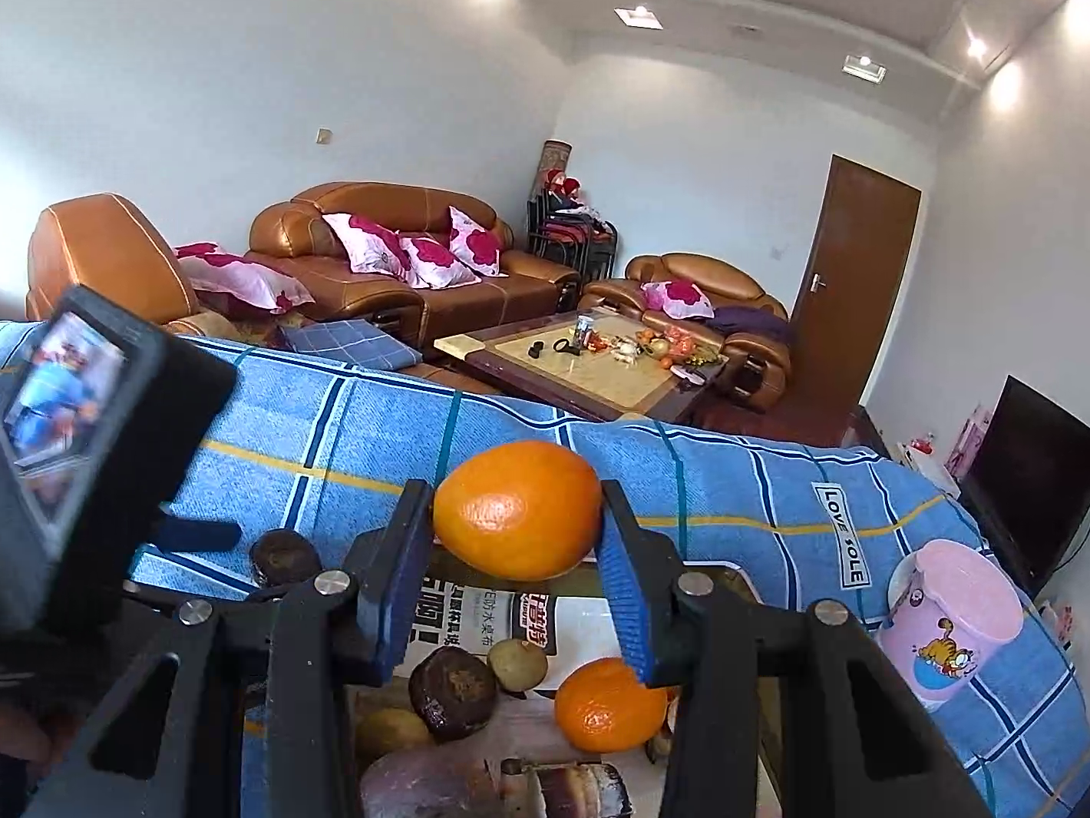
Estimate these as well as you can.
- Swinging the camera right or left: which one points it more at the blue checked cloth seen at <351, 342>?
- Left
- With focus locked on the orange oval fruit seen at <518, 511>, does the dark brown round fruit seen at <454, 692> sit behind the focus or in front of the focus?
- Behind the focus
